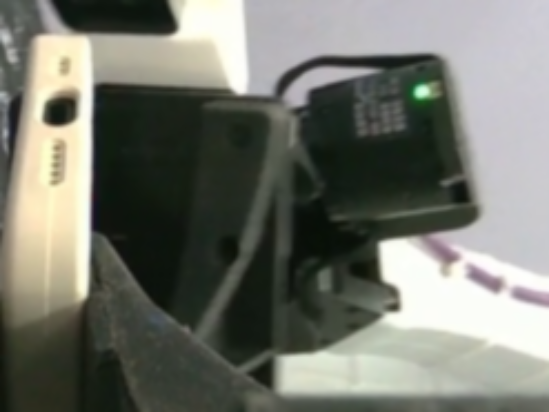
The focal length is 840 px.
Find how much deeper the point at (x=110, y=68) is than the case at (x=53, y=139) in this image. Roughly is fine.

133mm

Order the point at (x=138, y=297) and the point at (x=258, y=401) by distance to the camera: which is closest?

The point at (x=258, y=401)

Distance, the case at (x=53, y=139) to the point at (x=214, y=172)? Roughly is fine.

115mm

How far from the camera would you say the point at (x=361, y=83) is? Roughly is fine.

331mm

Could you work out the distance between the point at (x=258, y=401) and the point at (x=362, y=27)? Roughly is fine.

703mm

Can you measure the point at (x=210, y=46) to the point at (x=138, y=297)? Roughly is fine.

163mm

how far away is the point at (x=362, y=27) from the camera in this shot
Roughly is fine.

717mm

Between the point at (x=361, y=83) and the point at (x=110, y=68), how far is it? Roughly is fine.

109mm

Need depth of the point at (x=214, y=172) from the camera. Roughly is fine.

241mm

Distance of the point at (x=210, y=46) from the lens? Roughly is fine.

259mm

